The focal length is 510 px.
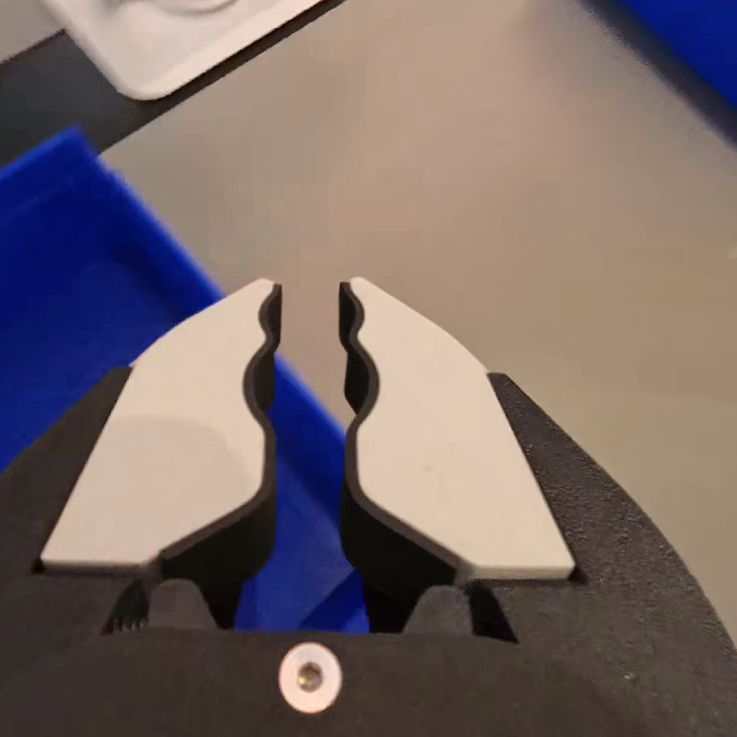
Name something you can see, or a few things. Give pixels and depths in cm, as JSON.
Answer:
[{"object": "grey table", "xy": [499, 168], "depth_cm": 38.1}]

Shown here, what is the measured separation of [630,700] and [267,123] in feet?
1.290

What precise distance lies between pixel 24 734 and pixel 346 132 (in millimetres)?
391

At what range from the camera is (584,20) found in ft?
1.378

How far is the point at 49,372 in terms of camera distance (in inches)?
12.21

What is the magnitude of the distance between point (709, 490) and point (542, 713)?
1.166 feet

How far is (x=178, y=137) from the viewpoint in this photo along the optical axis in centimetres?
35.5

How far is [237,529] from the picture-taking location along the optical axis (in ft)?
0.228

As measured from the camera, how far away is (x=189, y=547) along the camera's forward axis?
6.5cm

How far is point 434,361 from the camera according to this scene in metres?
0.100

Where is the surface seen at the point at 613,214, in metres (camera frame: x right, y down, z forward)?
(0.173, -0.115, 0.384)

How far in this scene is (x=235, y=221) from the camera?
1.141 feet

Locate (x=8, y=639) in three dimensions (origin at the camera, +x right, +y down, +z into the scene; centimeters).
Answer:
(-3.9, 2.9, 5.4)

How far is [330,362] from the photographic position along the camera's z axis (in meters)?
0.337
